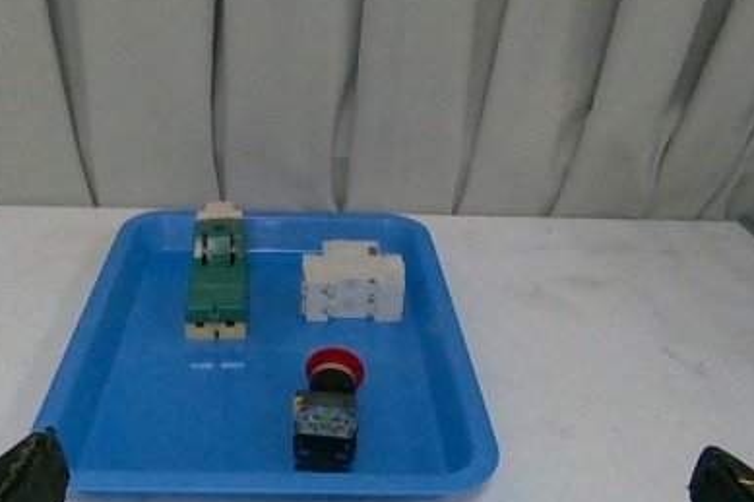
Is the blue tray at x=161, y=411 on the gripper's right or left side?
Left.
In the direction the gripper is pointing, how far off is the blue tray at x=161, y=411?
Roughly 0.311 m.
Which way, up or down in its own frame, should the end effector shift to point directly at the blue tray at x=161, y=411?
Down.
